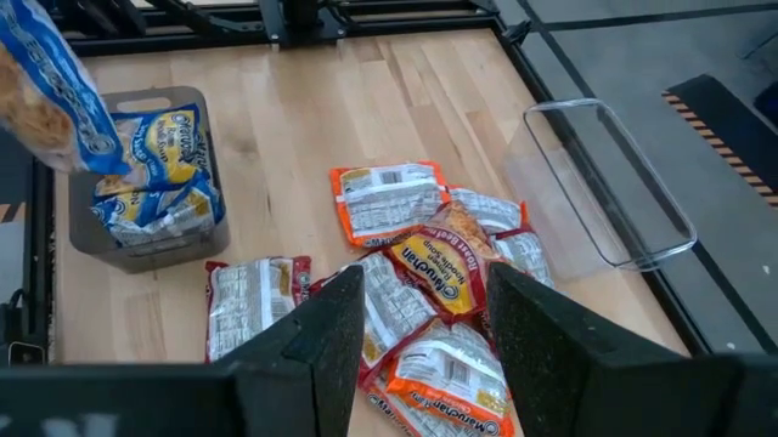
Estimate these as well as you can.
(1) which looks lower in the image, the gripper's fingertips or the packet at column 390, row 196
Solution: the gripper's fingertips
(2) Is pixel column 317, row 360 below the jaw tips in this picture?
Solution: yes
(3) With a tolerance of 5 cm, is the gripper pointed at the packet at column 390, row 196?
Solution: no
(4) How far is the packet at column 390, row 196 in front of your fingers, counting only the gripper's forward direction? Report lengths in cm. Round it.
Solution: about 39 cm
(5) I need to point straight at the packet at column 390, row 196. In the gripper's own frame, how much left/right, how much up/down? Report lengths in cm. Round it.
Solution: left: 1 cm, then down: 10 cm
